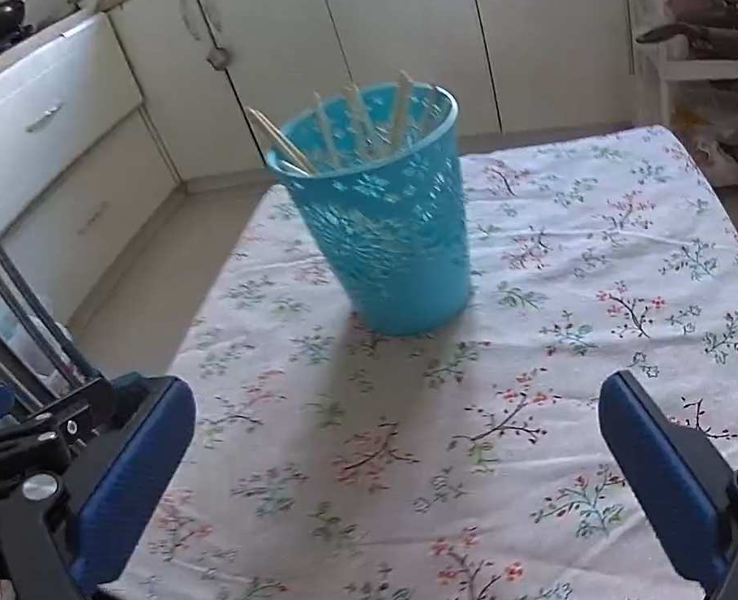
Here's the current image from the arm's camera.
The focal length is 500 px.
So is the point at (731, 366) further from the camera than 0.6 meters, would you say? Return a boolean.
False
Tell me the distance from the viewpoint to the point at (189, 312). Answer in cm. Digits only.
122.9
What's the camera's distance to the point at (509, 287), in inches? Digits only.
15.2
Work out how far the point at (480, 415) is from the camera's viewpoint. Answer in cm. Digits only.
31.5
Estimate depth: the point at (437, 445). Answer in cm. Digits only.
30.9
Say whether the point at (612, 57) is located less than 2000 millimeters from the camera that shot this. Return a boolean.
True
